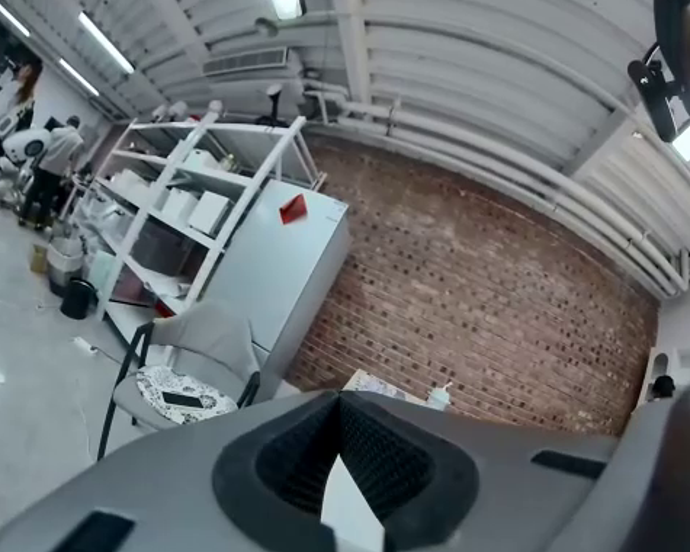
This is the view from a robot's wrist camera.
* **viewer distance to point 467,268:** 1.58 metres
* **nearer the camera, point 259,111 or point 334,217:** point 334,217
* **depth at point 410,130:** 1.65 metres
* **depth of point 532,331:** 1.39 metres
